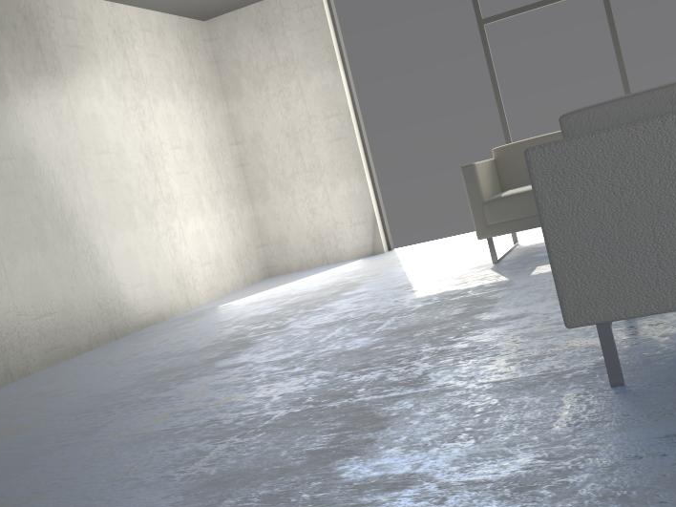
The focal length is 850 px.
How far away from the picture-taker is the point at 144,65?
269 inches

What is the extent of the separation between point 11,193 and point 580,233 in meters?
4.15

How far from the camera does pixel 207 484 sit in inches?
79.8

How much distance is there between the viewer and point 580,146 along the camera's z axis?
6.32 feet

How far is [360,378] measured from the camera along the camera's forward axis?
276 centimetres

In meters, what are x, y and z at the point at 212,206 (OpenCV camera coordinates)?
(-1.10, -0.41, 7.38)

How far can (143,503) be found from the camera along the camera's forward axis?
6.57ft

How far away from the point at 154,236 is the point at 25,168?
1.34 m

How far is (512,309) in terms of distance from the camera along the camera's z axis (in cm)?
330

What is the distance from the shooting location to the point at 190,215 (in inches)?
277

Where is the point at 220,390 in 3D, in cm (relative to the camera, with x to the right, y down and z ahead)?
(-43, 51, 313)

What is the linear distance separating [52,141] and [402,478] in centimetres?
455

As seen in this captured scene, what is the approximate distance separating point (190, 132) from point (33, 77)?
1.87m

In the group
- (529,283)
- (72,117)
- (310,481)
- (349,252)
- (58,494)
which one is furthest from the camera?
(349,252)

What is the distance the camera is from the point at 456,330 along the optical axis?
316 cm

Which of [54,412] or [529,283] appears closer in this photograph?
[54,412]

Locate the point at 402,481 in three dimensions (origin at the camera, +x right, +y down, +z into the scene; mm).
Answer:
(130, 460, 1721)

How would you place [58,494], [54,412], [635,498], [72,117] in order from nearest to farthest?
1. [635,498]
2. [58,494]
3. [54,412]
4. [72,117]

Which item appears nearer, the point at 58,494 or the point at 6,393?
the point at 58,494

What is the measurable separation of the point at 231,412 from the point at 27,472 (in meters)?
0.64

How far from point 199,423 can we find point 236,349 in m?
1.35

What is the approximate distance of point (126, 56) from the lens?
6.62m
